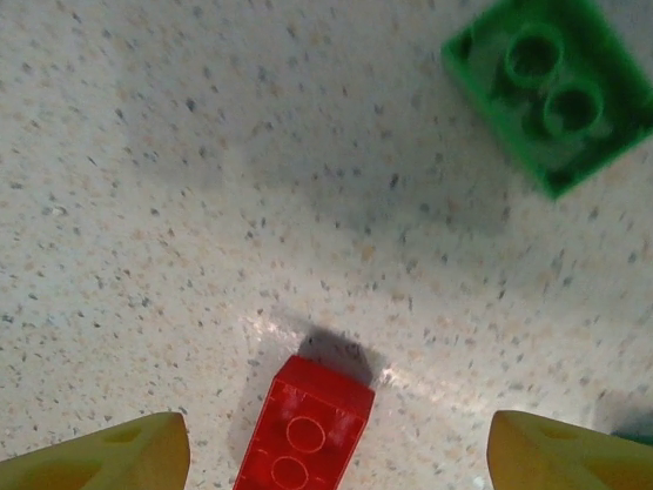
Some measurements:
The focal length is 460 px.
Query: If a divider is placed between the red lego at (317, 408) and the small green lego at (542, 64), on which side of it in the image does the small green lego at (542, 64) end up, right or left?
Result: Right
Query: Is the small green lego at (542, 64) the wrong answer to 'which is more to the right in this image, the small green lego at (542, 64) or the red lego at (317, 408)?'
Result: No
